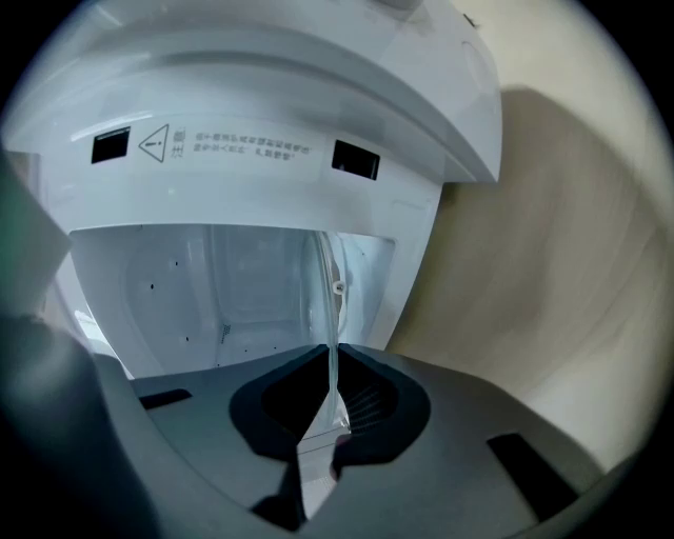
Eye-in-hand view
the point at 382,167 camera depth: 6.4 cm.
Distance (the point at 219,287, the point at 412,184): 37.4 cm.
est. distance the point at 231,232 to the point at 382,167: 30.7 cm.
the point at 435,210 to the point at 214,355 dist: 38.8 cm.
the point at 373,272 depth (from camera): 12.3 cm.
